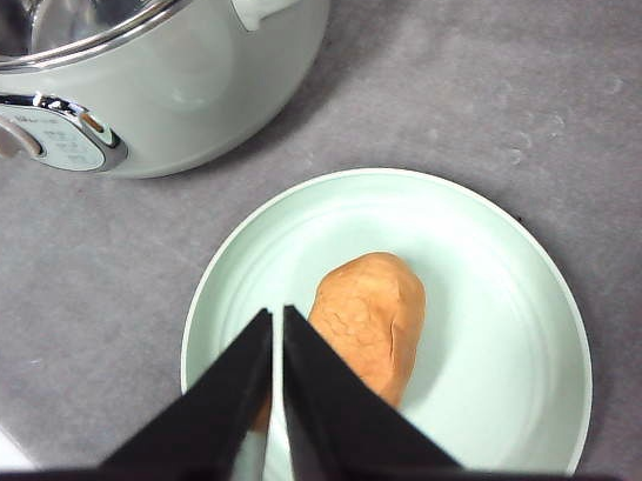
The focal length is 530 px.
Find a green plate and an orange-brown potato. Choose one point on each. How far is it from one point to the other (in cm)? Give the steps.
Green plate: pixel (499, 389), depth ~ 26.5 cm
Orange-brown potato: pixel (368, 309), depth ~ 23.8 cm
Difference across the image ~ 8.2 cm
Depth difference = 26.5 - 23.8 = 2.7 cm
Total distance = sqrt(difference across the image**2 + depth difference**2) = sqrt(8.2**2 + 2.7**2) = 8.6 cm
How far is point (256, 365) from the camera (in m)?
0.096
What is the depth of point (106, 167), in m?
0.317
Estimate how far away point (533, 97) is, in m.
0.327
